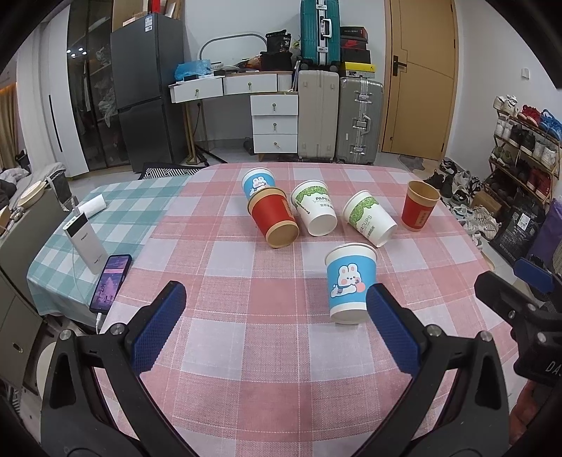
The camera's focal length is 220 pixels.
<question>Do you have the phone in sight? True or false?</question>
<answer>true</answer>
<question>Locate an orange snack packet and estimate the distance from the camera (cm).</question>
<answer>orange snack packet not found</answer>
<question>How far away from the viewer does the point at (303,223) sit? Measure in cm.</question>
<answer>approximately 37.2cm</answer>
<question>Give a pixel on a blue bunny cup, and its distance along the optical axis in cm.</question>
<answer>(351,283), 22.7cm</answer>
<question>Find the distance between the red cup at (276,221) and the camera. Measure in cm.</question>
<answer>approximately 32.9cm</answer>
